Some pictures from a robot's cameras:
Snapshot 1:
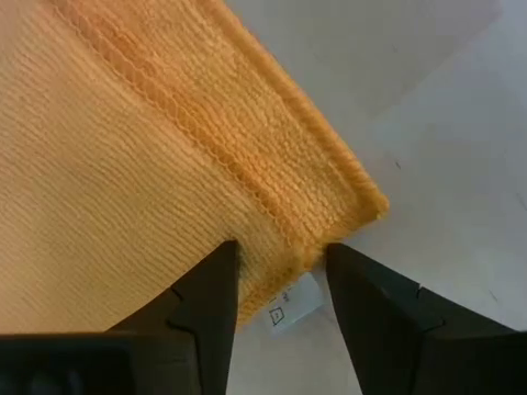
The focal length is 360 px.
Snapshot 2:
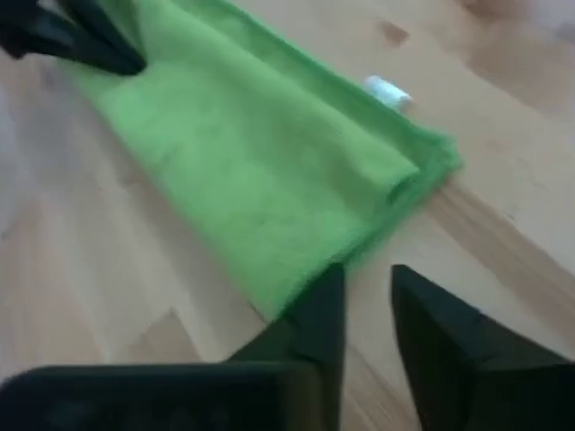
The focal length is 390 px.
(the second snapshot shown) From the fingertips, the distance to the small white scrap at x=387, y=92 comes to 11.1 cm.
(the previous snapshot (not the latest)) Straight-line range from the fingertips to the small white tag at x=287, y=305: 1.8 cm.
